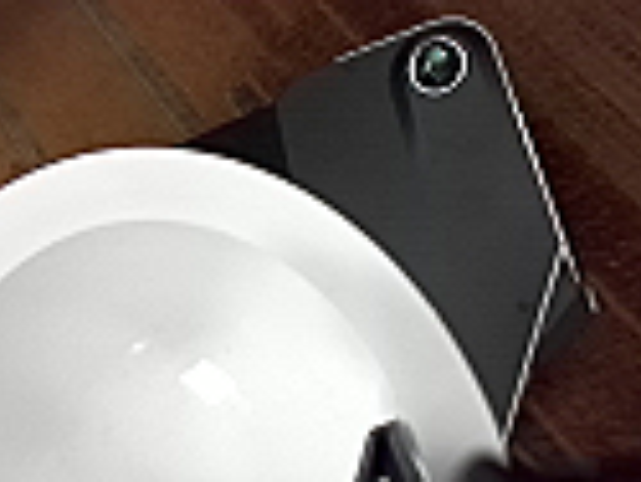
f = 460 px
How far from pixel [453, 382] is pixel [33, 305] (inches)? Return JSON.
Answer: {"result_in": 5.8}
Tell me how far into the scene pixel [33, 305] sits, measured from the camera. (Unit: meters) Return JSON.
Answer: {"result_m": 0.171}
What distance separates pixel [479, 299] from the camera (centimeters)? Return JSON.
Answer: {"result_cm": 39.1}
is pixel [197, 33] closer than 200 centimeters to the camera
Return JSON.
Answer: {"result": true}
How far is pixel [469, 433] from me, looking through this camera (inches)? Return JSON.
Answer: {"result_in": 5.3}
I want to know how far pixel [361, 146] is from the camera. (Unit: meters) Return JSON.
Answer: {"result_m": 0.446}
